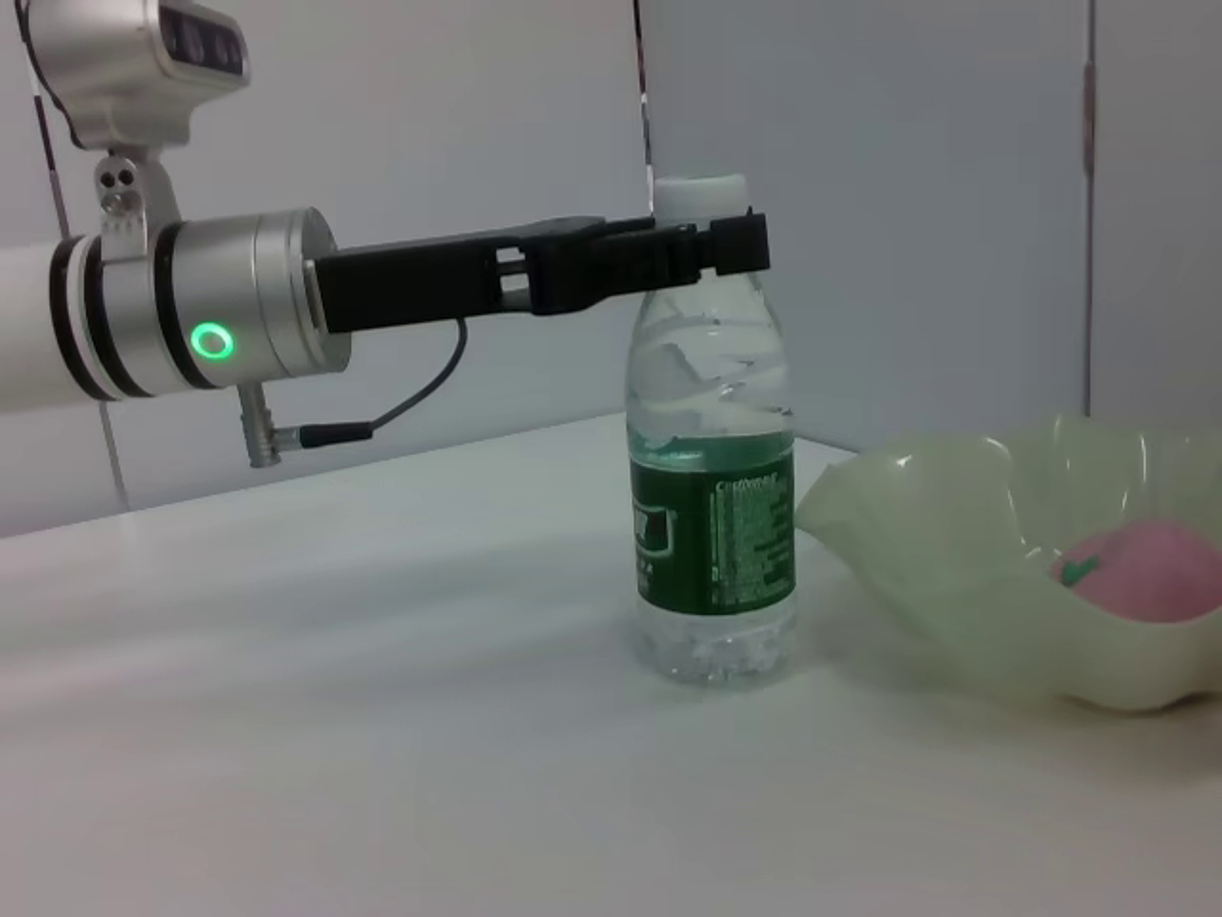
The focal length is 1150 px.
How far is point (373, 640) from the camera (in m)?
0.503
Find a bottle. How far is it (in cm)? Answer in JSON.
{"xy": [711, 428], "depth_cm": 40.0}
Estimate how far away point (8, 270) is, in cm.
39.6
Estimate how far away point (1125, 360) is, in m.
0.535
